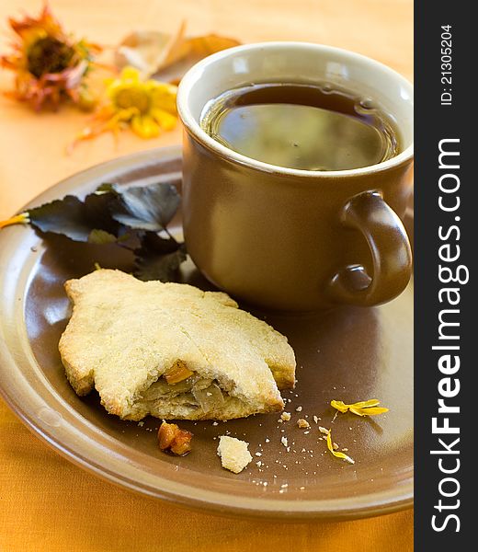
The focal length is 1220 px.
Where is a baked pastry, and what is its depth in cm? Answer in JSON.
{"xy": [171, 350], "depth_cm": 40.4}
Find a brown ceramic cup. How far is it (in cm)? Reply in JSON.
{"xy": [291, 204], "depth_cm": 41.9}
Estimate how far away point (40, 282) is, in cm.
45.5
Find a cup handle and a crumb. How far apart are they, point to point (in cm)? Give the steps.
Cup handle: at (381, 251), depth: about 41.4 cm
Crumb: at (233, 454), depth: about 39.4 cm
Gap across the image: about 8.3 cm
Depth gap = 41.4 - 39.4 = 2.0 cm
Straight-line distance = sqrt(gap across the image^2 + depth gap^2) = sqrt(8.3^2 + 2.0^2) = 8.5 cm
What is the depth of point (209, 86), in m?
0.461
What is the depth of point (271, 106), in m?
0.471
